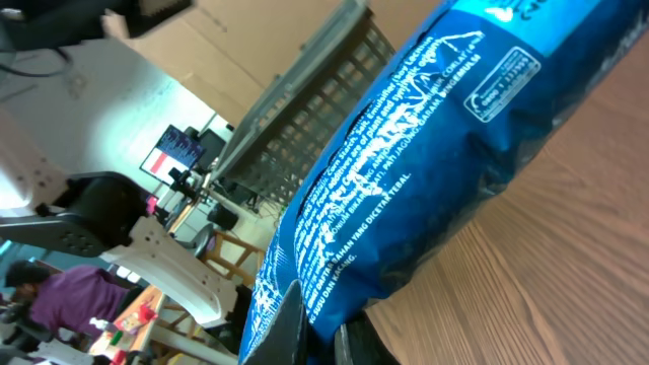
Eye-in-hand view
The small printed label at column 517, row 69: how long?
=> 0.017 m
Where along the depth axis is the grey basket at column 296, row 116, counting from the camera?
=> 0.544 m
